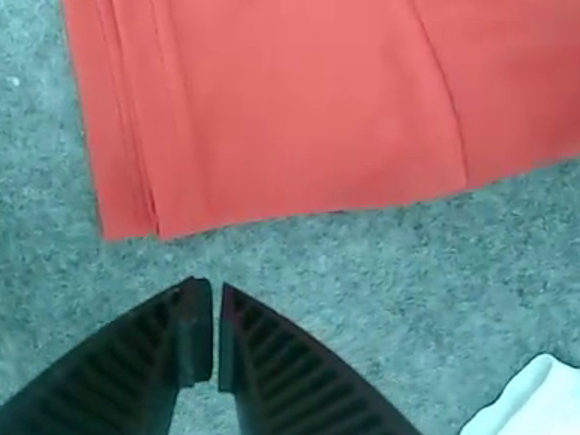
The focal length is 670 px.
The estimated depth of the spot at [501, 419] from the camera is twenty-eight centimetres.
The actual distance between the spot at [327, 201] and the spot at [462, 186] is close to four centimetres.
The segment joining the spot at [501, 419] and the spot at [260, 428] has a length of twenty-one centimetres.
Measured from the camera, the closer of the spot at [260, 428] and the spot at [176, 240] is the spot at [260, 428].
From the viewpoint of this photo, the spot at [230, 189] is twenty-two centimetres away.
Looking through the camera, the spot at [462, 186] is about twenty-one centimetres away.
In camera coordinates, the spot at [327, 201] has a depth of twenty-two centimetres.
